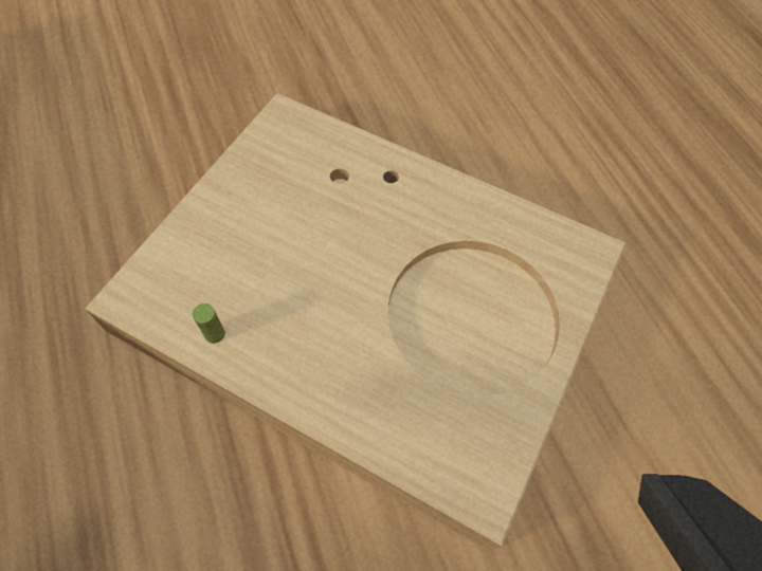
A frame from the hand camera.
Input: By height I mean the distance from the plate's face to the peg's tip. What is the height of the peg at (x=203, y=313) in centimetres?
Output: 1
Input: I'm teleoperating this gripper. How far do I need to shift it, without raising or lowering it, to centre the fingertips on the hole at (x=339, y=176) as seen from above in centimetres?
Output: 8
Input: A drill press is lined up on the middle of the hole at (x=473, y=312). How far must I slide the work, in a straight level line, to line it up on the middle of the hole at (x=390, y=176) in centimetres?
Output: 4
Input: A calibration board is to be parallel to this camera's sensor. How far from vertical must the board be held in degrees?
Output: 61
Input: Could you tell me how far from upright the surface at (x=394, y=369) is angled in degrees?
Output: 90
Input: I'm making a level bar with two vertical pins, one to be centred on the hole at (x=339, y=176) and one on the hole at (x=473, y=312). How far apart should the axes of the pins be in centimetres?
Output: 5
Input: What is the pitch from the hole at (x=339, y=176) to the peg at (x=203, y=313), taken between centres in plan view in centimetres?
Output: 5
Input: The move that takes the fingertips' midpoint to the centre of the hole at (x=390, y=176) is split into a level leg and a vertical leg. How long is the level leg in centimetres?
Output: 8
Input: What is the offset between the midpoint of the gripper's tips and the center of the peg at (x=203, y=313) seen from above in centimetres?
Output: 5
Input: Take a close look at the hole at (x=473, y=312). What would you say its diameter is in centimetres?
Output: 4
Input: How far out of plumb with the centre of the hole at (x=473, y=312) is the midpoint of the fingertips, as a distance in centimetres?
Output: 5
